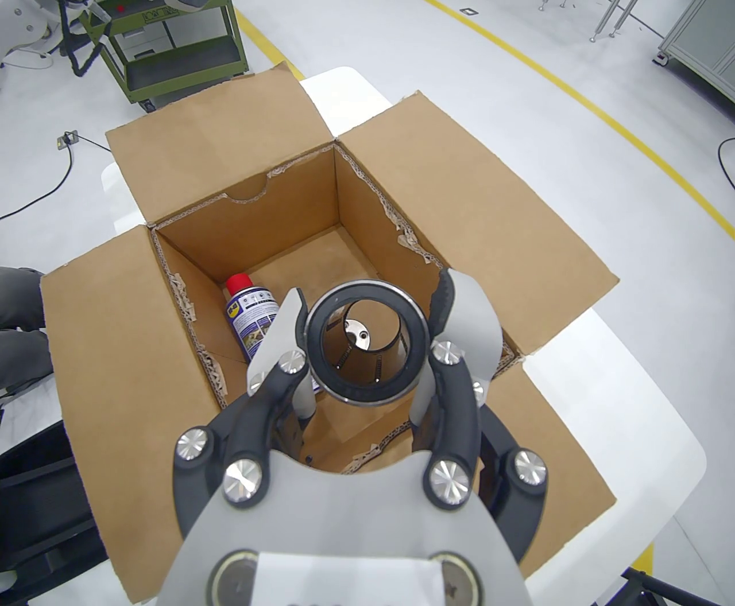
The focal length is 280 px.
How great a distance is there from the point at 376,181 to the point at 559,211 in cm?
139.9

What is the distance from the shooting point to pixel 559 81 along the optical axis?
1699mm

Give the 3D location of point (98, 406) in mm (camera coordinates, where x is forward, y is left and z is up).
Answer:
(209, 212, -94)

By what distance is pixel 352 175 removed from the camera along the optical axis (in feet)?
1.057

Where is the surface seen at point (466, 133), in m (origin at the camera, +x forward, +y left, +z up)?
(0.302, -0.122, 0.179)

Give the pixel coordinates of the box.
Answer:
(240, 197)

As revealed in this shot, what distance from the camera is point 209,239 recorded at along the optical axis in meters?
0.334

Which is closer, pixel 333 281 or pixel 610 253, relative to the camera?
pixel 333 281

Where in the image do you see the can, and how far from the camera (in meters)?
[252, 313], 0.336 meters

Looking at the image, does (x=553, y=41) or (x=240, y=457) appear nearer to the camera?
(x=240, y=457)

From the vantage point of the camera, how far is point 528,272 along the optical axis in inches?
9.69

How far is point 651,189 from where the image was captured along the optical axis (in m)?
1.356

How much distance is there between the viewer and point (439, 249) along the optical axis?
261 millimetres

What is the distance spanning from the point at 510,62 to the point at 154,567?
2.662 metres

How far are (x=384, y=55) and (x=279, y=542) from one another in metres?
2.331

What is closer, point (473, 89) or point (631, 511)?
point (631, 511)

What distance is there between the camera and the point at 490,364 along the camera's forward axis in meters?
0.085

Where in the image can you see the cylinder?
(395, 379)

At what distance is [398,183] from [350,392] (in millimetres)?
245

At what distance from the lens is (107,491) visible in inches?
7.39
